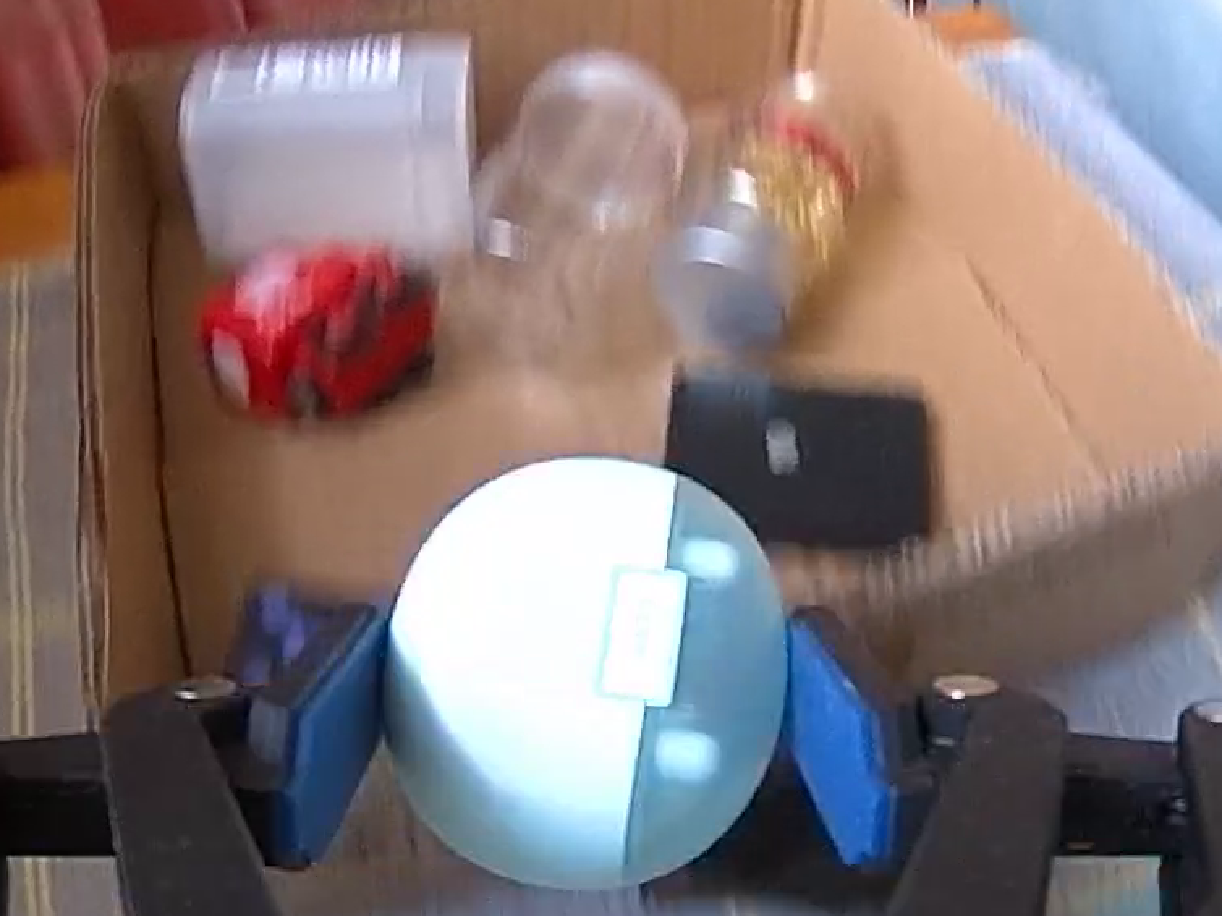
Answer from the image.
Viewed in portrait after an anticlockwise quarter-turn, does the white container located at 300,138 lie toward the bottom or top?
Bottom
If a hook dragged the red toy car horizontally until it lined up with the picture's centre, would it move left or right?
Right
